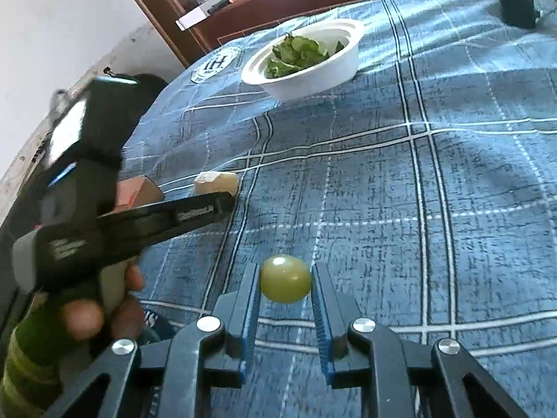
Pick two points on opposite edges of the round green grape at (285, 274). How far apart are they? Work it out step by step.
Actual size ~ 2.0 cm
Opposite edges: (285, 255), (285, 303)
Size in pixels = 303 - 255 = 48 px
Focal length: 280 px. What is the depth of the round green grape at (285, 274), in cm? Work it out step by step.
Distance = focal length * actual size / size in pixels = 280 * 2.0 / 48 = 11.7 cm
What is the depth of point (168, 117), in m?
0.480
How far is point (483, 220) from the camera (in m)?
0.136
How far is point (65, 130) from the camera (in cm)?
11.4
